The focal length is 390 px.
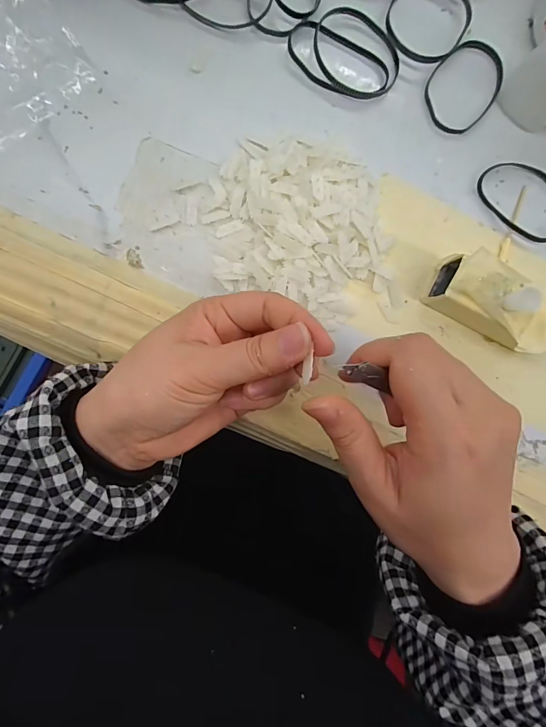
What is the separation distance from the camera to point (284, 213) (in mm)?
243

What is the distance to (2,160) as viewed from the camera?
0.768ft

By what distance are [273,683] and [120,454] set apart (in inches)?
9.97

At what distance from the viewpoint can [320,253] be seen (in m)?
0.252

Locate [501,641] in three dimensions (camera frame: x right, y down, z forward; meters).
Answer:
(0.103, 0.126, 0.185)

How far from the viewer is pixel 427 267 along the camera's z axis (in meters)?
0.269

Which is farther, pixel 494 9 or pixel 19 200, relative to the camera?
pixel 494 9

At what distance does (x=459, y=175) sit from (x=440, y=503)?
8.96 inches

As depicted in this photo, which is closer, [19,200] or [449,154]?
[19,200]

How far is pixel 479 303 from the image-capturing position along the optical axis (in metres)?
0.239

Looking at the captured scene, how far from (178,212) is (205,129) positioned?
0.196ft

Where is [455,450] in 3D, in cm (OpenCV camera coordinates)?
(7.2, 3.4, 15.6)

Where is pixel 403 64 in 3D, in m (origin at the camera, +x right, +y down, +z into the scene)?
(0.091, -0.209, 0.260)

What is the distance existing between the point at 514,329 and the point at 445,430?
130mm

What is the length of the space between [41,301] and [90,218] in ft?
0.206

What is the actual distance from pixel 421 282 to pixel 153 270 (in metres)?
0.185

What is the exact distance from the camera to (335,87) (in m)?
0.256

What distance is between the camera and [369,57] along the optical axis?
25.7 centimetres

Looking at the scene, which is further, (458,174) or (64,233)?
(458,174)

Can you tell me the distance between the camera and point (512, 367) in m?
0.278

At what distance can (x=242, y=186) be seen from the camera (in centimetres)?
24.8
